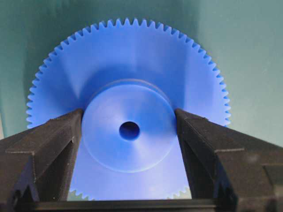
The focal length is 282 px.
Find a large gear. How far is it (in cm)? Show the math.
Location: (132, 74)
Edge pixels: (27, 111), (229, 107)
Size in the image = √((229 − 27)² + (111 − 107)²) = 202 px
True size ≈ 11.7 cm
Distance = focal length × true size / size in the image = 282 × 11.7 / 202 = 16.3 cm
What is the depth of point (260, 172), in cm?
8.7
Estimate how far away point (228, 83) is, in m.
0.172
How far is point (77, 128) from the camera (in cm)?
15.5
